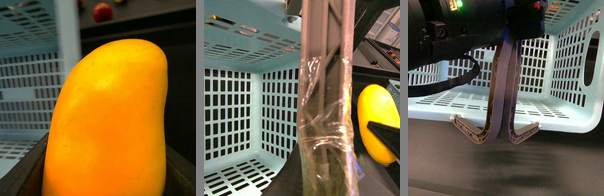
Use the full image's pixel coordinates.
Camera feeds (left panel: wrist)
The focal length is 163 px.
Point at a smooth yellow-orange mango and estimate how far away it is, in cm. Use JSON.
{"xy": [109, 122], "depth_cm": 6.5}
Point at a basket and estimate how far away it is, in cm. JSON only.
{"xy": [11, 81], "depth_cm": 36.7}
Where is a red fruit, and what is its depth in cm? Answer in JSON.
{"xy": [102, 12], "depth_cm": 74.9}
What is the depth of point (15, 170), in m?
0.07
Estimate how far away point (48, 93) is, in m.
0.36
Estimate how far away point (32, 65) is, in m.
0.35
